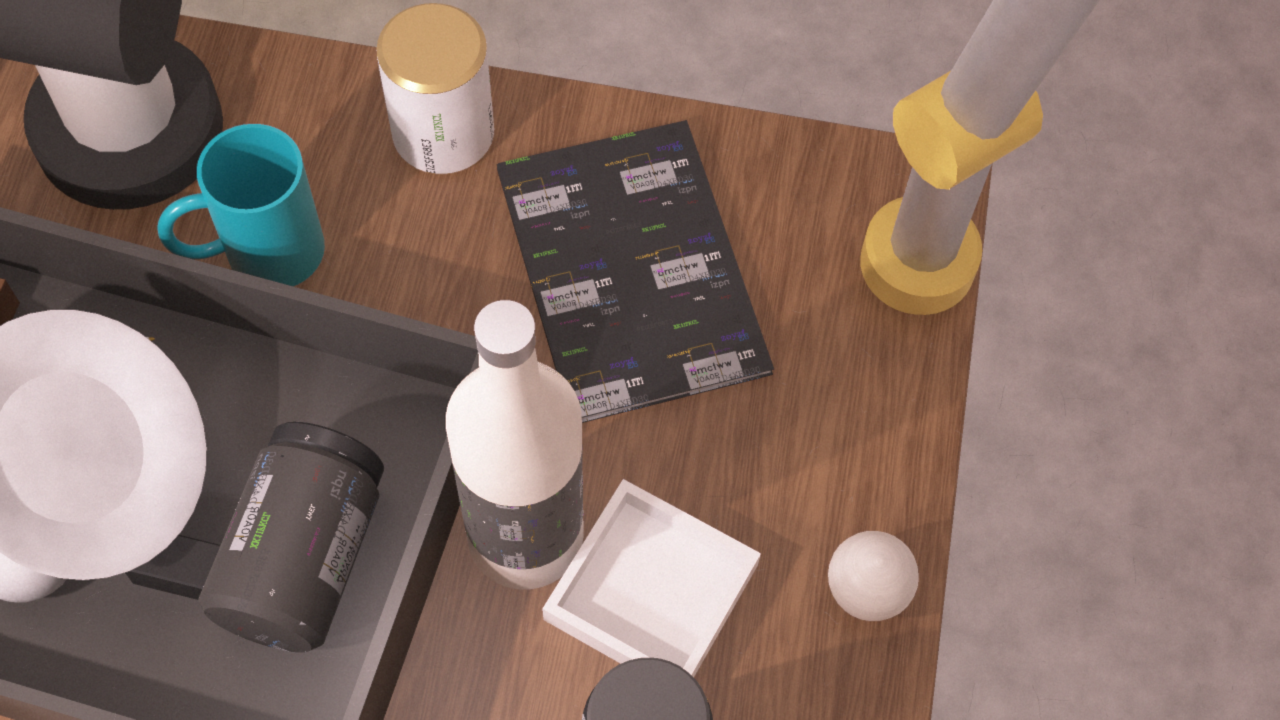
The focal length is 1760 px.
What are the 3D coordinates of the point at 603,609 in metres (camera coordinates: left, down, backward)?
(0.023, 0.160, -1.127)

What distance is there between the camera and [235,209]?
1129 millimetres

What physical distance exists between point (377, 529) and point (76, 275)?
279 millimetres

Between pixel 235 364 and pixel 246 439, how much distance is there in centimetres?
5.7

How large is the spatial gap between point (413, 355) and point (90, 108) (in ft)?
0.903

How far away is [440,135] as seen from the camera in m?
1.218

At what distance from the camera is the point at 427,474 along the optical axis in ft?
3.819

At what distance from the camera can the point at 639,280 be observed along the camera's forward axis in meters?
1.223

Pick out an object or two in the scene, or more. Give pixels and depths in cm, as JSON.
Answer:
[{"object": "bottle", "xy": [517, 455], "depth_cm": 95.3}, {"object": "jar", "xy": [294, 538], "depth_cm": 105.9}]

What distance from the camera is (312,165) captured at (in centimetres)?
126.9

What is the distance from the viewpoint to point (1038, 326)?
2.012 m

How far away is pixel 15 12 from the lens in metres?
1.085

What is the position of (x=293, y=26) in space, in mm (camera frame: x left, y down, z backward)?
(427, -411, -2168)

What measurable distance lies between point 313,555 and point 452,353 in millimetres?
164

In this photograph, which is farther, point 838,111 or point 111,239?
point 838,111

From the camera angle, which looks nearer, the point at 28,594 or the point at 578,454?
the point at 578,454

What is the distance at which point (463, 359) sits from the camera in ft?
3.757

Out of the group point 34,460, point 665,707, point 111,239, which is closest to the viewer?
point 665,707
